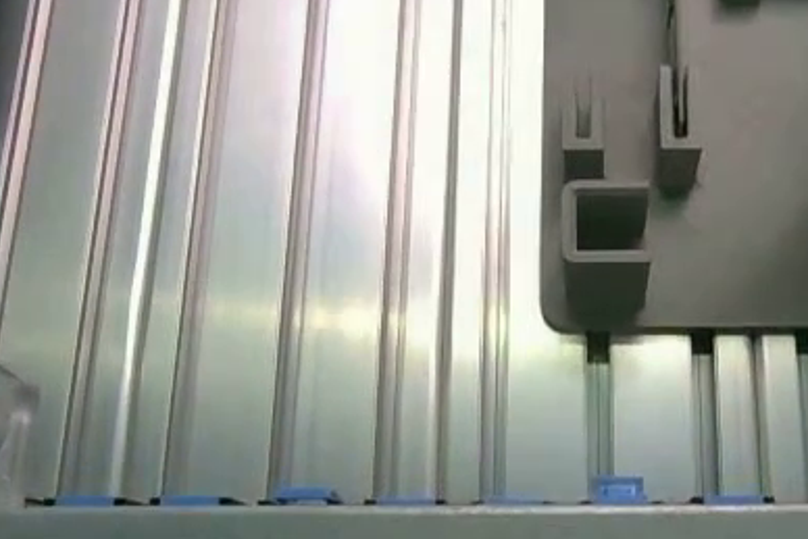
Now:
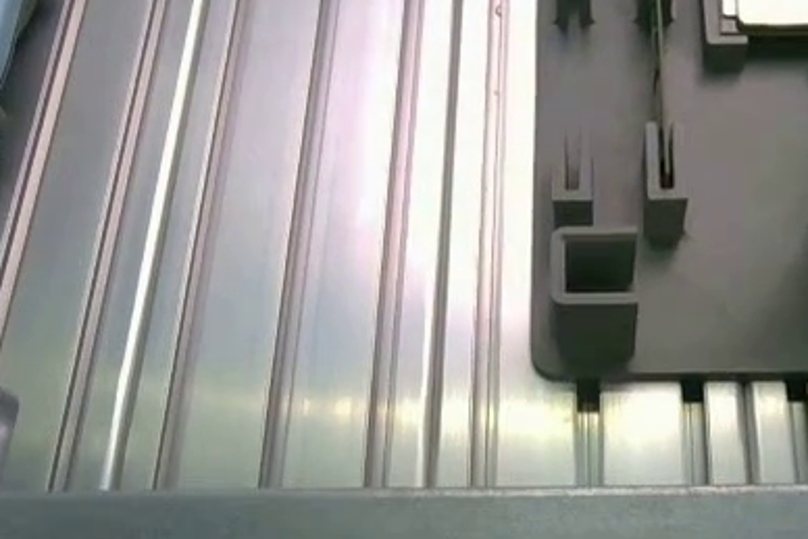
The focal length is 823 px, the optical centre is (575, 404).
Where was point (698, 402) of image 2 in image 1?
[708, 354]
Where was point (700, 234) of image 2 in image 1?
[712, 182]
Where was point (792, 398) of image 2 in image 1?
[801, 351]
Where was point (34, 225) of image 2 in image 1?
[30, 169]
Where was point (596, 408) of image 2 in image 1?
[606, 360]
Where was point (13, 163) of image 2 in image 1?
[3, 101]
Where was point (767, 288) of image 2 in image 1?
[779, 239]
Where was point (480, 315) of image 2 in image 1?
[488, 258]
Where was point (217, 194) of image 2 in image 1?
[216, 136]
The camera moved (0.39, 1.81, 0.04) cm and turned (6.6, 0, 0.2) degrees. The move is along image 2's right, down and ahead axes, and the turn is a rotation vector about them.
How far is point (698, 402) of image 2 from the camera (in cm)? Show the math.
In image 1: (708, 354)
Lens distortion: small
With the camera's turn undone = (708, 354) rotated by (-6.6, 0, -0.2) degrees = (708, 448)
Disparity in y = 448 - 402 = 46 px
Pixels from centre = 448 - 404 = 44 px
Depth = (focal length * move down - pixels from centre * move ahead) / disparity = (823 * 1.81 - 44 * 0.04) / 46 = (1489.63 - 1.76) / 46 = 1487.87 / 46 = 32.3 cm
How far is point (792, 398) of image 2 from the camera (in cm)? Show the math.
In image 1: (801, 351)
Lens distortion: small
With the camera's turn undone = (801, 351) rotated by (-6.6, 0, -0.2) degrees = (801, 445)
Disparity in y = 445 - 398 = 47 px
Pixels from centre = 445 - 404 = 41 px
Depth = (focal length * move down - pixels from centre * move ahead) / disparity = (823 * 1.81 - 41 * 0.04) / 47 = (1489.63 - 1.64) / 47 = 1487.99 / 47 = 31.7 cm
